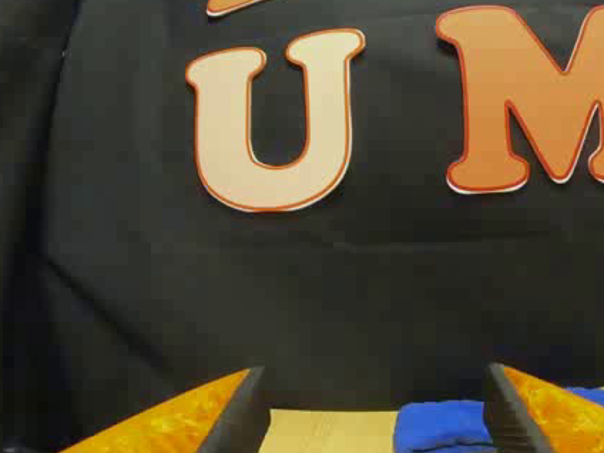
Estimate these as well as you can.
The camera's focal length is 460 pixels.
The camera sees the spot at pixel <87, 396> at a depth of 770 millimetres.
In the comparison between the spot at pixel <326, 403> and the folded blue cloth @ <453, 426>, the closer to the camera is the folded blue cloth @ <453, 426>.
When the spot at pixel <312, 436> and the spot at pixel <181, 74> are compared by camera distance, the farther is the spot at pixel <181, 74>.
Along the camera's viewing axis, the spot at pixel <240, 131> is 688 millimetres out.
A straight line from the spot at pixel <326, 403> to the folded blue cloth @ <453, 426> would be 219 millimetres long.
